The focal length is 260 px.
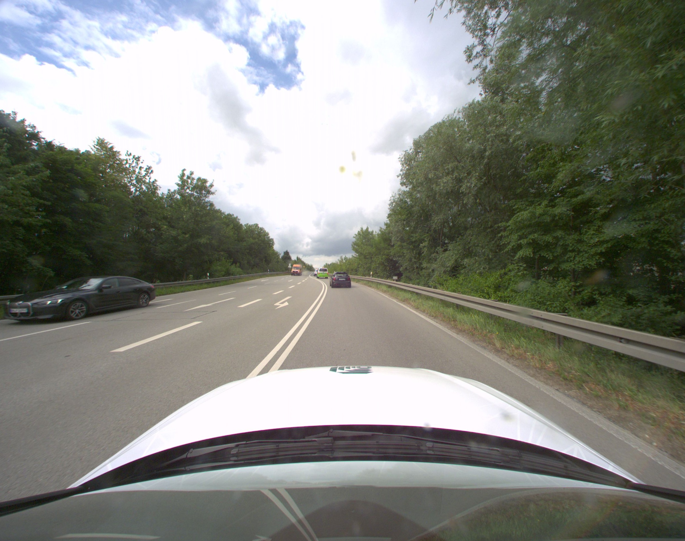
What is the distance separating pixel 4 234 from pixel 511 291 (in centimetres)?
2402

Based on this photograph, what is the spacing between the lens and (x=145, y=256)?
28776mm

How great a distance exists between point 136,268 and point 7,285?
858 cm

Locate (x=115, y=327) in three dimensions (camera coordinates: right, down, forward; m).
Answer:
(-6.54, 1.64, 7.24)

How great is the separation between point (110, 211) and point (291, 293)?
661 inches

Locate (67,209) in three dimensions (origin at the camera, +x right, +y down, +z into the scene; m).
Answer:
(-18.36, -3.87, 16.82)

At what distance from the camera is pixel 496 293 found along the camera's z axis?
10.1m

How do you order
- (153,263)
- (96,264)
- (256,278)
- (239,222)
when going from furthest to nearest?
1. (239,222)
2. (256,278)
3. (153,263)
4. (96,264)

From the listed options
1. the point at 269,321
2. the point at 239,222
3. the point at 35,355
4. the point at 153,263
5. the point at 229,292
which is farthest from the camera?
the point at 239,222

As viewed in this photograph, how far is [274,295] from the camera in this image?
15.7 metres

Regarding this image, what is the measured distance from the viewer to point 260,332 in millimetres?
6264

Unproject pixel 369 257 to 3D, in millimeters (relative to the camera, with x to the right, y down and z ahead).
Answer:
(3027, -1575, 35766)

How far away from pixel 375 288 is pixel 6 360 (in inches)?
710

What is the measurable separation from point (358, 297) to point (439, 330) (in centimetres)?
824

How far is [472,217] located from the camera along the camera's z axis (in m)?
14.1

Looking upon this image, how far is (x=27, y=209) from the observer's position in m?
13.4

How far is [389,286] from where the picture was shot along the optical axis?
745 inches

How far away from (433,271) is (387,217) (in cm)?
1138

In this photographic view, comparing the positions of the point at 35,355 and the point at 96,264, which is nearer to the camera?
the point at 35,355

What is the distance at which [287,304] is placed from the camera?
459 inches

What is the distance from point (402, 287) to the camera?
14689mm

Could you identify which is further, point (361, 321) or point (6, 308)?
point (6, 308)

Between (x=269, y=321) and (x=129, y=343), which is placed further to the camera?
(x=269, y=321)
